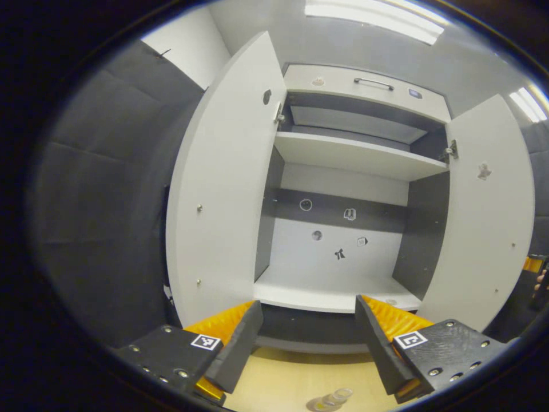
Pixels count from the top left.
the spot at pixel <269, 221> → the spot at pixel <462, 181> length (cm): 57.4
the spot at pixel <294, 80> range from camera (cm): 40.6
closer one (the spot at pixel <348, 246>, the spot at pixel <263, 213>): spot at pixel <263, 213>
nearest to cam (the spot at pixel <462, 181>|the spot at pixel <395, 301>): spot at pixel <462, 181>
